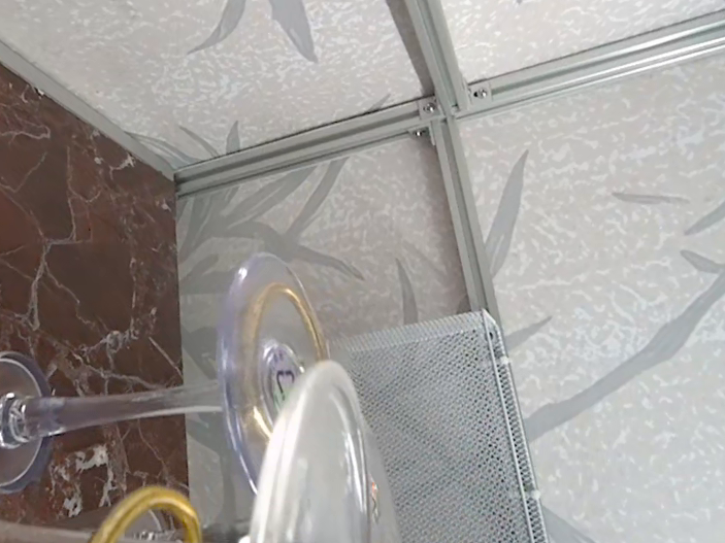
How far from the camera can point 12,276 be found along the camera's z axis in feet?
1.878

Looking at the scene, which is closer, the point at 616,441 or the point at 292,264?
the point at 616,441

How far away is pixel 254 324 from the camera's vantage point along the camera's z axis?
19.1 cm

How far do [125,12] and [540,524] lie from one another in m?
0.638

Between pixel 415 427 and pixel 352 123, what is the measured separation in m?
0.366

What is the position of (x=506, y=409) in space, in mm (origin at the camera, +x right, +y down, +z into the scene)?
(145, 132, 788)

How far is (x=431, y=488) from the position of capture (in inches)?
31.29

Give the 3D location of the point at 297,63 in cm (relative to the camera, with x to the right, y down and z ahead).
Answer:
(-7.8, -22.6, 77.7)

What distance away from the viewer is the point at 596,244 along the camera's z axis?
0.841 m

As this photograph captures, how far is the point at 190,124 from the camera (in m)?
0.857

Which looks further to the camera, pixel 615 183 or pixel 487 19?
pixel 615 183

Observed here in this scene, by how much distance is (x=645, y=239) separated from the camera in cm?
83.0

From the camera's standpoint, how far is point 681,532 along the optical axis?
0.769m

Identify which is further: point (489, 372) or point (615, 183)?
point (615, 183)

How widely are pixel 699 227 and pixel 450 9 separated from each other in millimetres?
353

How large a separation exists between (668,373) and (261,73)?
533 mm

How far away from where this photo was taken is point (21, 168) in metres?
0.603
